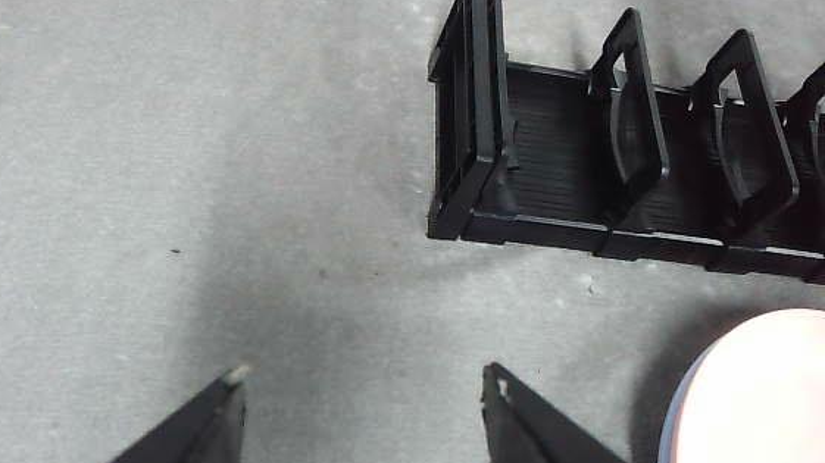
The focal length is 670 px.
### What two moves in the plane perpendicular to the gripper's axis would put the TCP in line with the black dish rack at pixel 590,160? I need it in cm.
right: 13.1 cm; down: 3.0 cm

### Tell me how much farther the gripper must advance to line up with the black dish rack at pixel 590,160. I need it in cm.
about 27.6 cm

